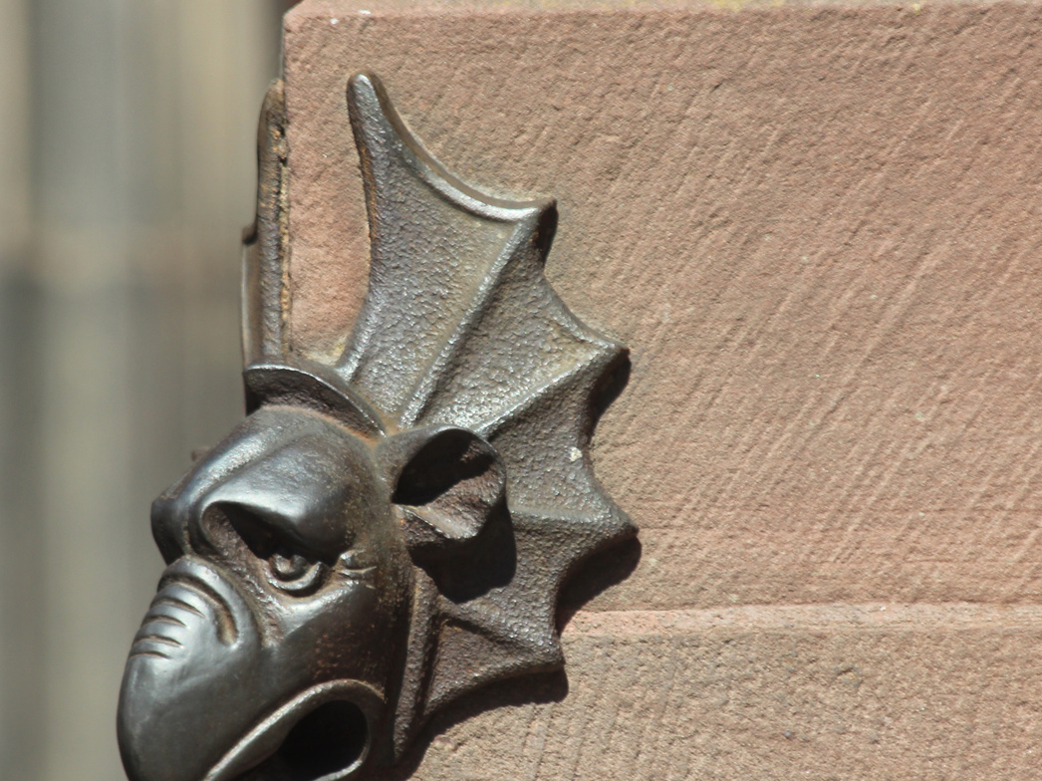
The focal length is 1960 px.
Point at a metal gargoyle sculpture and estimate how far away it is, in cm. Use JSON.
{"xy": [371, 501], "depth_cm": 54.7}
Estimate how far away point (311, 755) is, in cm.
56.2
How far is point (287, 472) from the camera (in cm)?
53.9
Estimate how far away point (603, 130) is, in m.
0.579
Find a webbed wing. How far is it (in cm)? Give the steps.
Position in the image: (485, 384)
Edges: (375, 79), (529, 669)
Size in pixels = √((529 − 375)² + (669 − 79)²) = 610 px
Actual size ≈ 17.8 cm
Depth = focal length × actual size / size in pixels = 1960 × 17.8 / 610 = 57.2 cm
